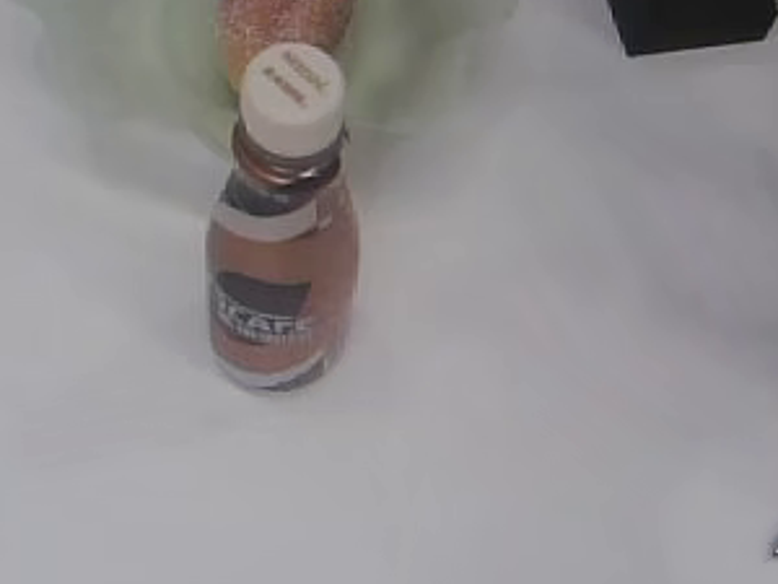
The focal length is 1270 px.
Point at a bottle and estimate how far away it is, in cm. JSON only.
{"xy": [286, 227], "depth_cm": 42.8}
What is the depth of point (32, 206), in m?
0.551
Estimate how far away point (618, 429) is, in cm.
53.4
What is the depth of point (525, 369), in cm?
54.1
